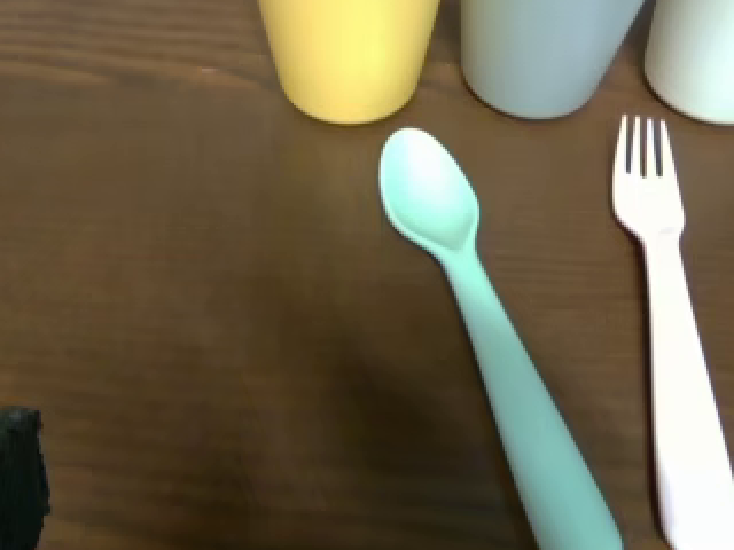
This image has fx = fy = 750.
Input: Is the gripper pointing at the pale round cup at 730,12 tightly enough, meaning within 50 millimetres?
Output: No.
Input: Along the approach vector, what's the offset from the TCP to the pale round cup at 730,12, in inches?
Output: 7.6 inches.
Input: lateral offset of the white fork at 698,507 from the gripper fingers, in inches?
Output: Right 3.3 inches.
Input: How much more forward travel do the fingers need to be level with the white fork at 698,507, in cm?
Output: 7.2 centimetres.
